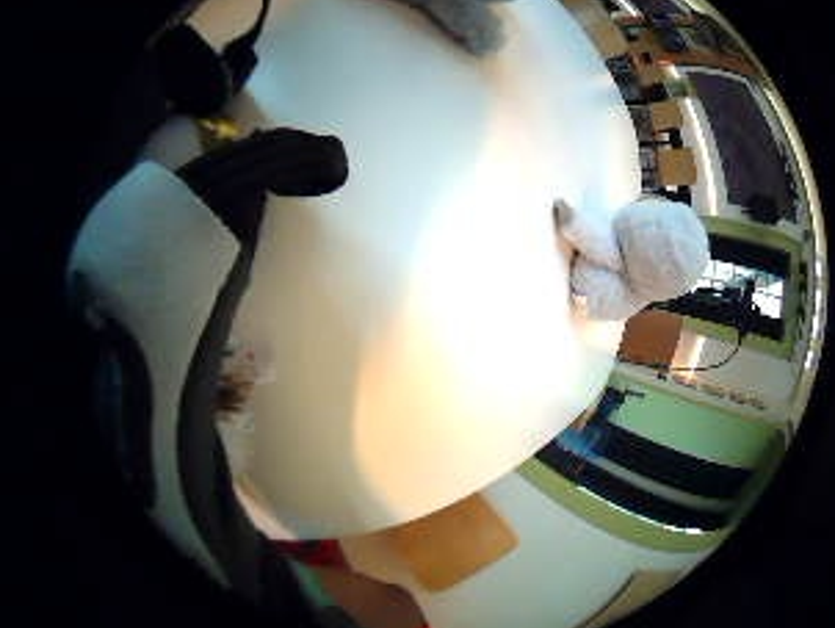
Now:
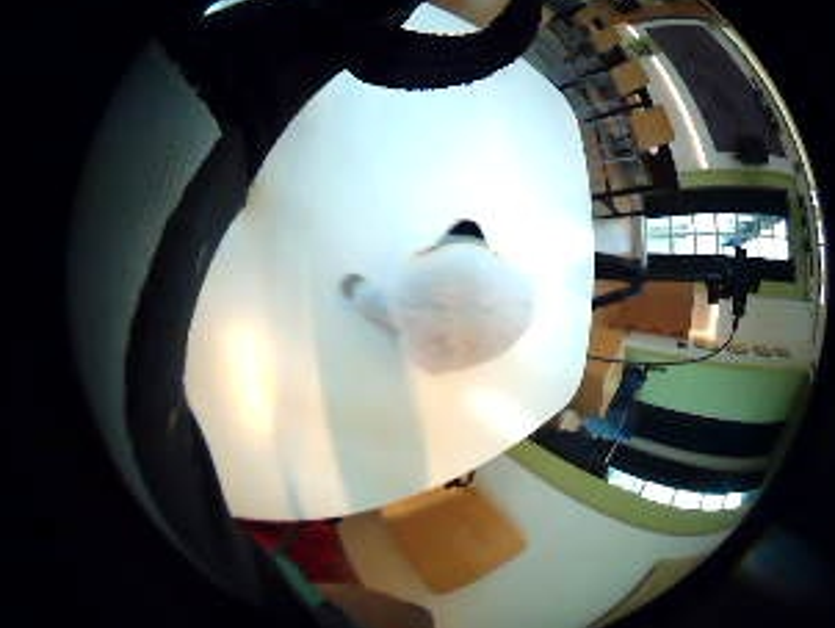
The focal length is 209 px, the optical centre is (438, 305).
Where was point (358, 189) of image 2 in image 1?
[569, 142]
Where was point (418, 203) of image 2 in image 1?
[592, 176]
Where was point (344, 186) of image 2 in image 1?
[562, 133]
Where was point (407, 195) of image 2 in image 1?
[588, 166]
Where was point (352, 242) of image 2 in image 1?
[566, 181]
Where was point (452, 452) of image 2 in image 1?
[553, 417]
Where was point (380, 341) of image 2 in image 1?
[564, 282]
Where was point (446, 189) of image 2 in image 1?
[601, 174]
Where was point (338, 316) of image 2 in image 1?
[551, 244]
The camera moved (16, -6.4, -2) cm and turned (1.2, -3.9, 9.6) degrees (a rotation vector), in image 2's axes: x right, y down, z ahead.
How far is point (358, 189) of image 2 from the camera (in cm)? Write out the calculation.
Match in image 1: (569, 142)
Lens distortion: too large to triangulate
Depth ≈ 14.5 cm
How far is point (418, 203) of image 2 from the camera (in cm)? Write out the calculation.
Match in image 1: (592, 176)
Lens distortion: too large to triangulate
Depth ≈ 17.0 cm
